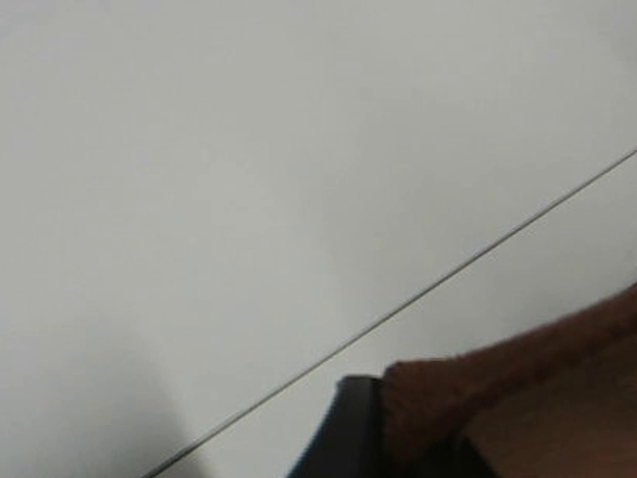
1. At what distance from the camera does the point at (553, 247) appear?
21.4 inches
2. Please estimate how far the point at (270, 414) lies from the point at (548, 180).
10.5 inches
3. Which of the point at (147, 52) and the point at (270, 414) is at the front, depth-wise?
the point at (270, 414)
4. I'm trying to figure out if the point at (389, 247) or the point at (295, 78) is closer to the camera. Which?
the point at (389, 247)
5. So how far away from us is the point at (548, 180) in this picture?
22.3 inches
